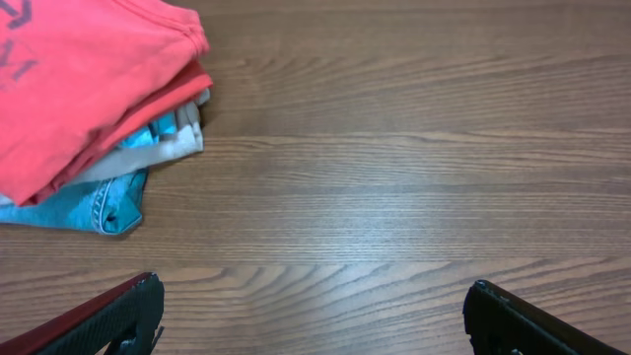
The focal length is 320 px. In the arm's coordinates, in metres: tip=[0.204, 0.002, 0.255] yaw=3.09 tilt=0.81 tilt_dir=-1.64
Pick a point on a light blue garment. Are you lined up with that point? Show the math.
Light blue garment: pixel (95, 206)
Going straight down, the gripper lands at: (310, 295)
Offset right in the picture ≈ -0.227 m
Offset up in the picture ≈ 0.084 m
Picture right, in the arm's axes = (cos(yaw), sin(yaw)) = (cos(3.09), sin(3.09)) = (-0.999, 0.052)
Picture up, in the arm's axes = (-sin(yaw), cos(yaw)) = (-0.052, -0.999)
Move = offset right × picture right + offset up × picture up = -0.227 × (-0.999, 0.052) + 0.084 × (-0.052, -0.999) = (0.222, -0.096) m
New position = tip + move = (0.204, 0.002) + (0.222, -0.096) = (0.426, -0.094) m
Distance to move = √(0.222² + (-0.096)²) = 0.242 m
Lined up (within 0.02 m)? 0.242 ≥ 0.02, so no
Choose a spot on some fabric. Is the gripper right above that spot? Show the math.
Fabric: pixel (102, 69)
Going straight down, the gripper lands at: (310, 295)
Offset right in the picture ≈ -0.185 m
Offset up in the picture ≈ 0.182 m
Picture right, in the arm's axes = (cos(yaw), sin(yaw)) = (cos(3.09), sin(3.09)) = (-0.999, 0.052)
Picture up, in the arm's axes = (-sin(yaw), cos(yaw)) = (-0.052, -0.999)
Move = offset right × picture right + offset up × picture up = -0.185 × (-0.999, 0.052) + 0.182 × (-0.052, -0.999) = (0.175, -0.191) m
New position = tip + move = (0.204, 0.002) + (0.175, -0.191) = (0.379, -0.189) m
Distance to move = √(0.175² + (-0.191)²) = 0.259 m
Lined up (within 0.02 m)? 0.259 ≥ 0.02, so no
